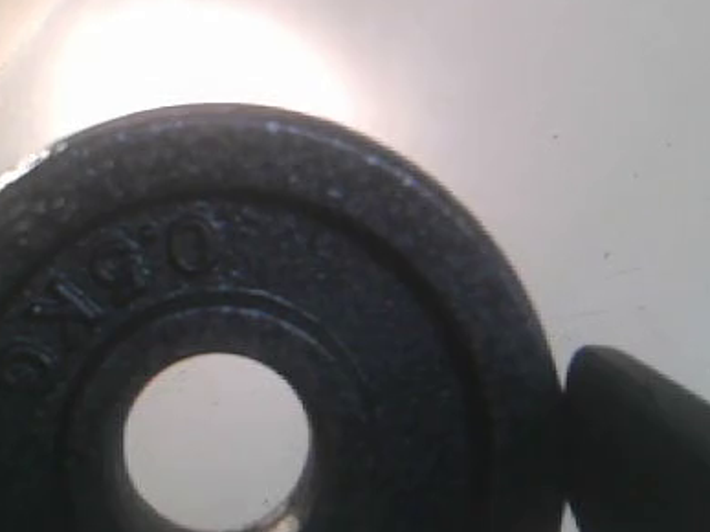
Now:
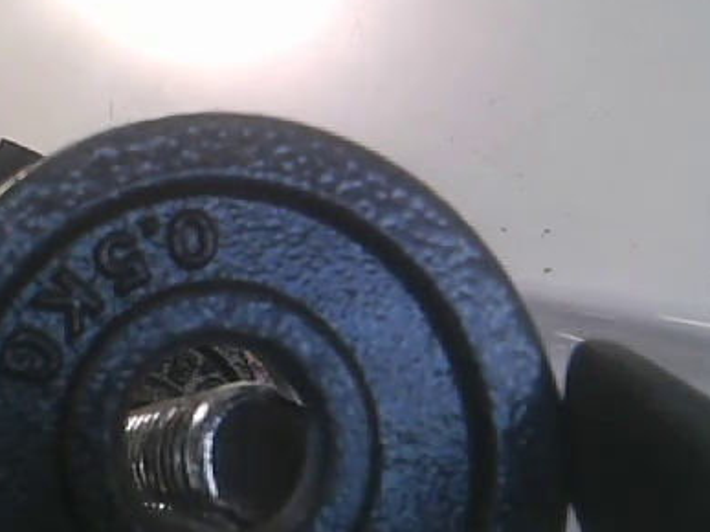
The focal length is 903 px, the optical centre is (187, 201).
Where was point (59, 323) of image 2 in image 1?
moved
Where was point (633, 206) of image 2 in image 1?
hidden
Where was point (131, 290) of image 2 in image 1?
moved
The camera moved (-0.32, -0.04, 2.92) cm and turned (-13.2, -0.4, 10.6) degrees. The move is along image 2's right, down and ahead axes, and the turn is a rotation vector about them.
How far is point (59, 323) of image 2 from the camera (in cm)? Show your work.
In image 1: it moved, so can't triangulate
Depth: about 10.1 cm
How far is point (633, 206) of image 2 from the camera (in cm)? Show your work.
In image 1: hidden, so can't triangulate
Depth: about 23.1 cm
